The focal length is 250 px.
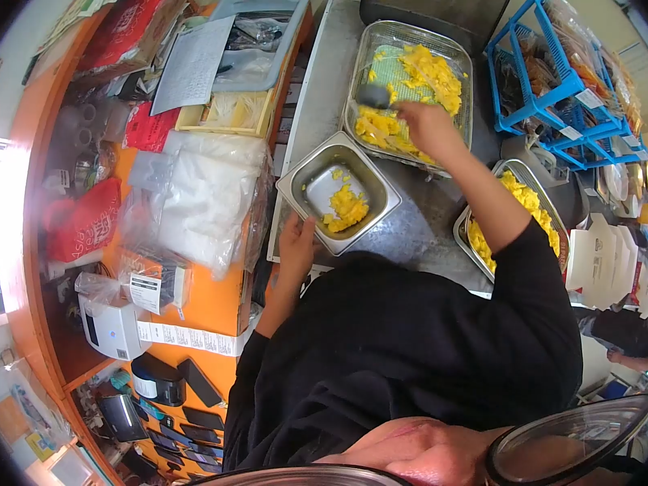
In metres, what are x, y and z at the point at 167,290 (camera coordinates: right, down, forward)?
(-0.381, 0.117, 0.516)

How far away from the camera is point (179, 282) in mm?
545

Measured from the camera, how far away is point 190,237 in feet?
1.729

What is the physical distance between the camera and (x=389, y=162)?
502 millimetres

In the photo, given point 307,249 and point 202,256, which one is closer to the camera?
point 307,249

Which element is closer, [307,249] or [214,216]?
[307,249]

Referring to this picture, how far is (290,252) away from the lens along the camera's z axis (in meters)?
0.400

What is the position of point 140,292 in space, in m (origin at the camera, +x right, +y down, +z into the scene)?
(-0.425, 0.115, 0.455)

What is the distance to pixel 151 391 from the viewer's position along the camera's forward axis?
1.775 ft

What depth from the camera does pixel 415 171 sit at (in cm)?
50.5

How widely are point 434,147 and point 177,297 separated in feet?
2.100

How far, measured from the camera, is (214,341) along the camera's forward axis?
23.13 inches

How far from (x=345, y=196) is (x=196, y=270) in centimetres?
41.3

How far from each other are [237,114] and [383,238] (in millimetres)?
444

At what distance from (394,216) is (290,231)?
0.800 ft

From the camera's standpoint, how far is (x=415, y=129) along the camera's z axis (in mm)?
323

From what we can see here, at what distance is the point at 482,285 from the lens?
526 mm

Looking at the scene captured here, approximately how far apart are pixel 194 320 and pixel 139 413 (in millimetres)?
674

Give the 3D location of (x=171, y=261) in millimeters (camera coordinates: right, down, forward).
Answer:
(-371, 46, 525)

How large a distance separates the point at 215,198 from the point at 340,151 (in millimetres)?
301

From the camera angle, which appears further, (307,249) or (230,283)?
(230,283)
